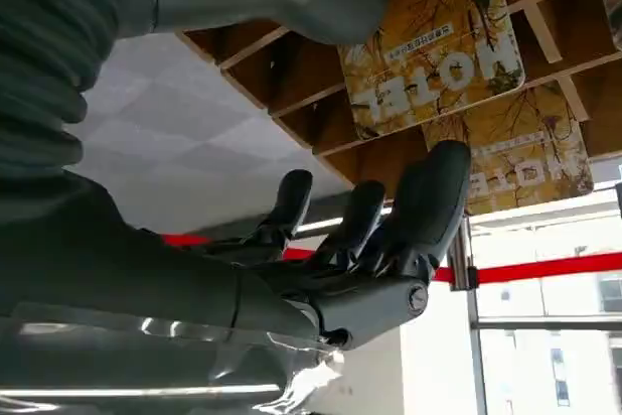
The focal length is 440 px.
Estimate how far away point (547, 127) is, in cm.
12.5
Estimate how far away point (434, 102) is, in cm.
10.7
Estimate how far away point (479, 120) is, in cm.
13.4
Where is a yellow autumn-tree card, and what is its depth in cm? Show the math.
Pixel: (438, 61)
Opposite edges: (341, 60), (506, 5)
Size in pixels = √((506 - 341)² + (60 - 5)²) = 174 px
True size ≈ 4.4 cm
Depth = focal length × true size / size in pixels = 440 × 4.4 / 174 = 11.1 cm
